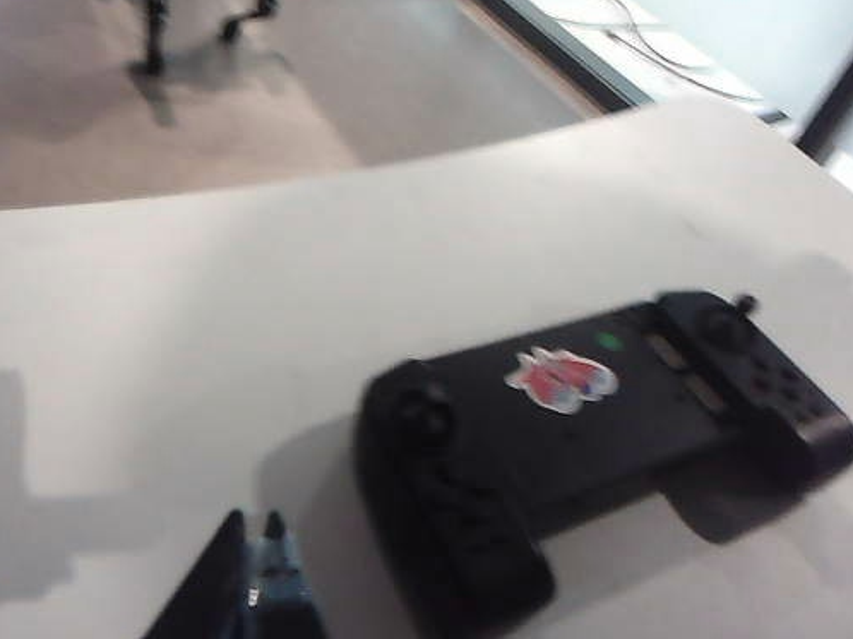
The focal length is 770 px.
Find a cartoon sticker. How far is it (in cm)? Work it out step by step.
Location: (560, 381)
Edges: (519, 365), (603, 397)
Size in pixels = √((603 − 519)² + (397 − 365)²) = 90 px
True size ≈ 3.9 cm
Distance = focal length × true size / size in pixels = 770 × 3.9 / 90 = 33.4 cm
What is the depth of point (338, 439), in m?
0.35
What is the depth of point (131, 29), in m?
1.90
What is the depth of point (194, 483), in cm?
32.1
